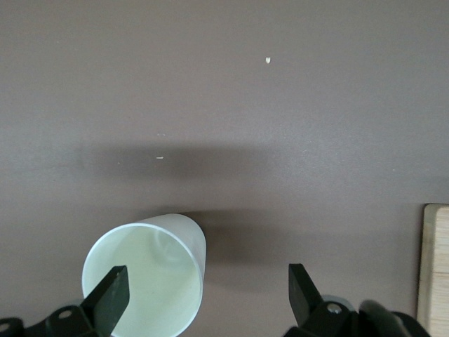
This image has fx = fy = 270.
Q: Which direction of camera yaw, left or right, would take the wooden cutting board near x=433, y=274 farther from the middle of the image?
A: left
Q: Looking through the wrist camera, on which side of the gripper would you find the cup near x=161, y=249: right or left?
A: left
